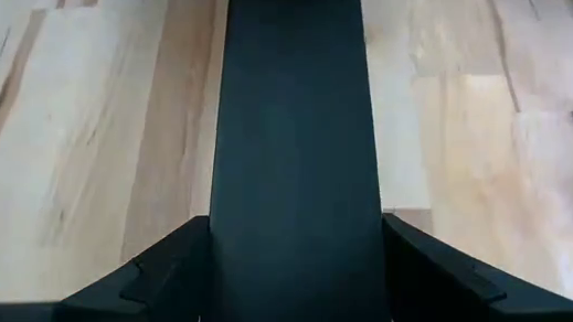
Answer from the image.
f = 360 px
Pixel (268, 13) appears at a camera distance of 13 centimetres.
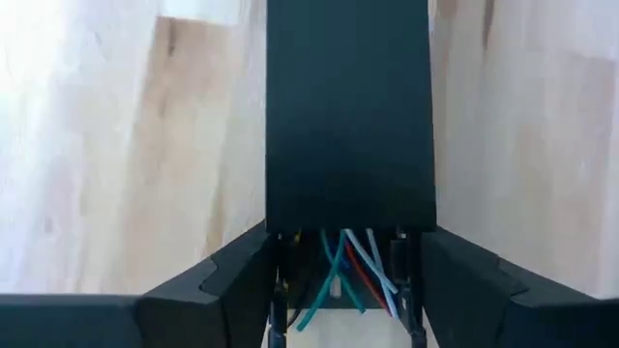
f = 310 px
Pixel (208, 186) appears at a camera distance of 15 centimetres.
